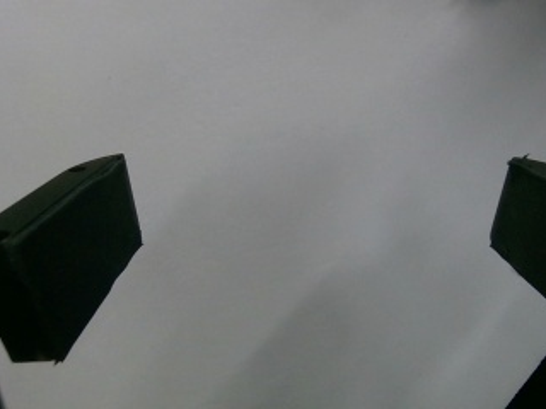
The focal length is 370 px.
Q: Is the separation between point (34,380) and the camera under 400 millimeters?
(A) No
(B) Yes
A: (B)
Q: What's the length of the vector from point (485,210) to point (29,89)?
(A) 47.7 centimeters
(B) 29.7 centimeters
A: (B)
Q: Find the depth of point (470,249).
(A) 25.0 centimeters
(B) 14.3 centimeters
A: (B)
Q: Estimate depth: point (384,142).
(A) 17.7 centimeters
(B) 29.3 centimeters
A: (A)
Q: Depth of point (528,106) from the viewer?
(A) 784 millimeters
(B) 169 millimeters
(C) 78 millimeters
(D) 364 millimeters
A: (B)
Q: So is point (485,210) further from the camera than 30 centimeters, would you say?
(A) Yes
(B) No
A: (B)
